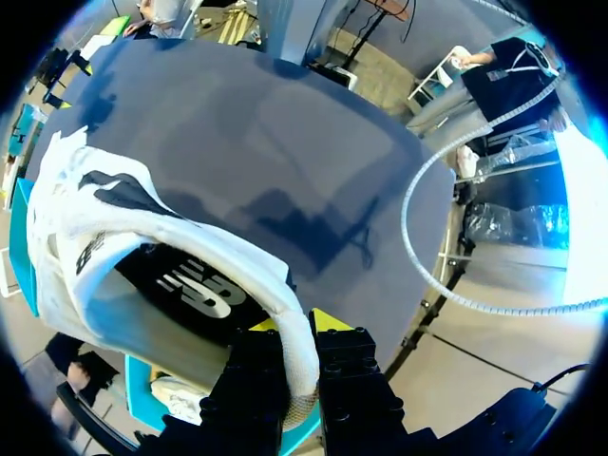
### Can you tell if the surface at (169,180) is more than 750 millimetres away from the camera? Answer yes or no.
No.

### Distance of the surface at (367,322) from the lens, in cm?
42.8 centimetres.

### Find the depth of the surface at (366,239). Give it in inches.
16.8 inches.

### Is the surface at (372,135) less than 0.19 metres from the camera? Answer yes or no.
No.

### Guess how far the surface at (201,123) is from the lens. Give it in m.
0.347 metres.

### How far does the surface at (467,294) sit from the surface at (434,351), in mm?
554 millimetres.

